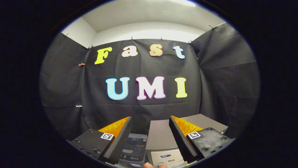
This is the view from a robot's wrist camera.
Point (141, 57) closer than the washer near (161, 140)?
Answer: no
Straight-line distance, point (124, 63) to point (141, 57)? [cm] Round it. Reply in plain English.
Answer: Somewhere around 22 cm.
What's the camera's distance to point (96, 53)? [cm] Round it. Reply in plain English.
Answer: That's 85 cm.
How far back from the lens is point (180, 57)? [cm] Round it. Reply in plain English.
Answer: Around 87 cm.
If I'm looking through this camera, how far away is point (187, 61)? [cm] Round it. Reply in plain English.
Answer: It's 88 cm away.
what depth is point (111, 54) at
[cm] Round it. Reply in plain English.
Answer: About 85 cm.
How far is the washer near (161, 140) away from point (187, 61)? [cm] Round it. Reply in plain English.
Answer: My estimate is 101 cm.
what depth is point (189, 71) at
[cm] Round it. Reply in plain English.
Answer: Its depth is about 87 cm.
